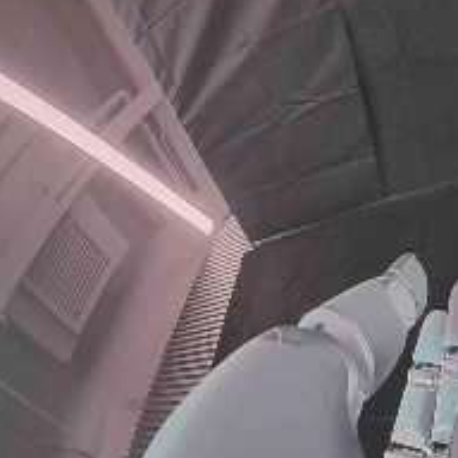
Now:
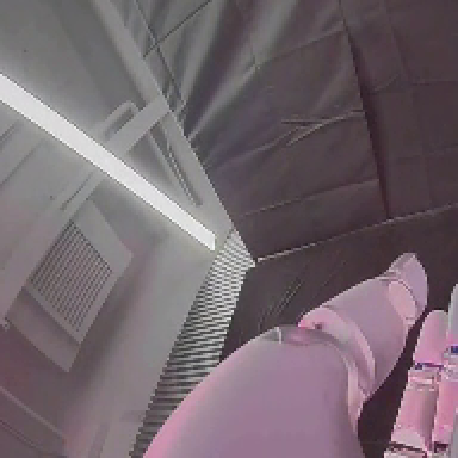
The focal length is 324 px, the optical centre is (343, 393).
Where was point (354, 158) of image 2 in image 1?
[350, 136]
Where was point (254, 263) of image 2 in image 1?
[251, 246]
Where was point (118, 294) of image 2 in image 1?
[115, 284]
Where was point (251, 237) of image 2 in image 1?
[248, 220]
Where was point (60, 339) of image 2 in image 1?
[59, 332]
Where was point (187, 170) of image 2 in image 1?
[182, 156]
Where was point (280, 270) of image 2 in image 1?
[277, 252]
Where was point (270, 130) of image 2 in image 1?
[265, 110]
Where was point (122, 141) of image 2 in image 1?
[116, 130]
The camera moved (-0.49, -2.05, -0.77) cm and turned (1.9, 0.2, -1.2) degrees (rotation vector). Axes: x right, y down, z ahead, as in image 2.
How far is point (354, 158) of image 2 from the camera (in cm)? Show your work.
Same point in image 1: (350, 136)
Lens distortion: too large to triangulate
Depth by eye: about 106.4 cm
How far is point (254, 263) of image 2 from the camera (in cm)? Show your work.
Same point in image 1: (251, 246)
Lens distortion: too large to triangulate
Depth by eye: about 150.9 cm
